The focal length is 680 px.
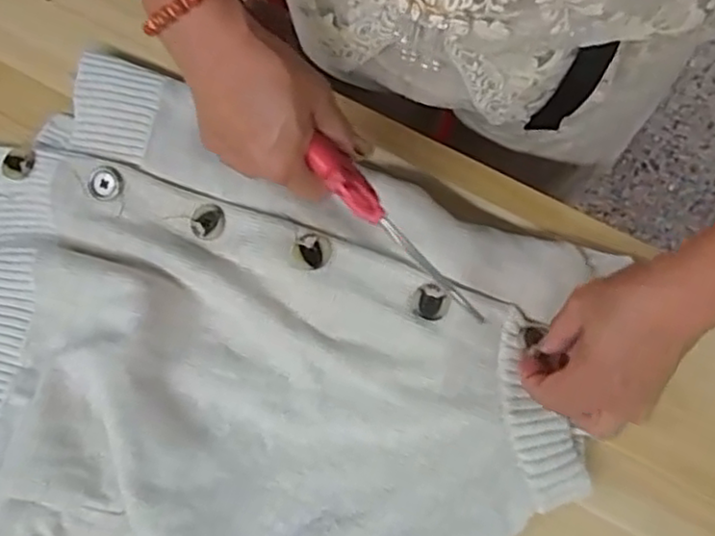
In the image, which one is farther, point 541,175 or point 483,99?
point 541,175

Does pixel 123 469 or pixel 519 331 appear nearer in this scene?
pixel 123 469

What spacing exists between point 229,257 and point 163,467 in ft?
0.504

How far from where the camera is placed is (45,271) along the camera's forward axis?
0.493 metres

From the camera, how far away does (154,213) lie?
51.2 cm

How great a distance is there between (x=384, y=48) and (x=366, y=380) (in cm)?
22.3

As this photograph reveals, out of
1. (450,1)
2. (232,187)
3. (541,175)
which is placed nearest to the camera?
(450,1)

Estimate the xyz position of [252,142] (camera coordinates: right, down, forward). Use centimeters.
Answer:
(-6.1, -7.3, 39.3)

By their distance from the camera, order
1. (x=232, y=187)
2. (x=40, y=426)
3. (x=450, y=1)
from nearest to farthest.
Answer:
(x=450, y=1), (x=40, y=426), (x=232, y=187)

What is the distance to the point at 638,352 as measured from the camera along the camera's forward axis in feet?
1.285

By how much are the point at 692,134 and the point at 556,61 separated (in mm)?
1002

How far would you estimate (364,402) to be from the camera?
0.473m

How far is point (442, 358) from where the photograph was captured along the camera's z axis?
47.6 cm

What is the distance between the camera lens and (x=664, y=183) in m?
1.242

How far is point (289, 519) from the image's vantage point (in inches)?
18.17

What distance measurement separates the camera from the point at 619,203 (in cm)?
124.6

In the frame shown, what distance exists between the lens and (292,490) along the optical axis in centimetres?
46.7

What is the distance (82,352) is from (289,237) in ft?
0.529

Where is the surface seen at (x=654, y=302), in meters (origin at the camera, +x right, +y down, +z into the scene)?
(0.168, 0.020, 0.383)

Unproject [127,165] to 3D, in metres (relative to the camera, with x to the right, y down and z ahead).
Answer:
(-0.176, -0.078, 0.516)

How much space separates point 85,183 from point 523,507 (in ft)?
1.294

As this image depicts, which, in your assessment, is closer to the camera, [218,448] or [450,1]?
[450,1]

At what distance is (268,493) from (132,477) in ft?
0.298
